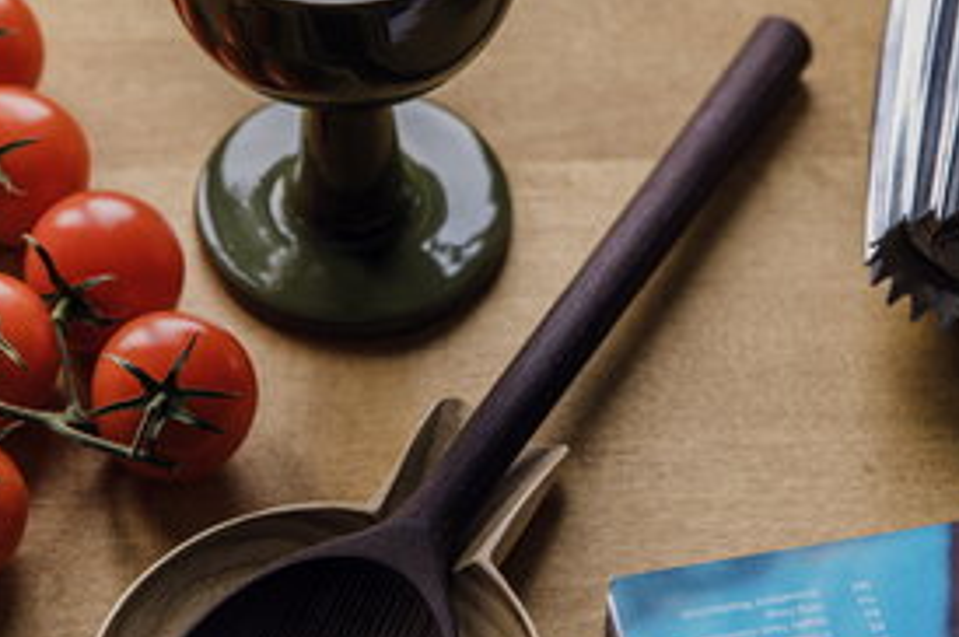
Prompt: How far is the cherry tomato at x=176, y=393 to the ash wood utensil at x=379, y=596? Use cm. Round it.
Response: Looks like 6 centimetres.

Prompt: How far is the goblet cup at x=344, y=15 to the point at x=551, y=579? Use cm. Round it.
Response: Looks like 13 centimetres.

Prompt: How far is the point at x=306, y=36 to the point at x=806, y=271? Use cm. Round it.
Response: Looks like 15 centimetres.

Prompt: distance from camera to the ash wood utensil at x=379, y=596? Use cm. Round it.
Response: Approximately 67 centimetres.

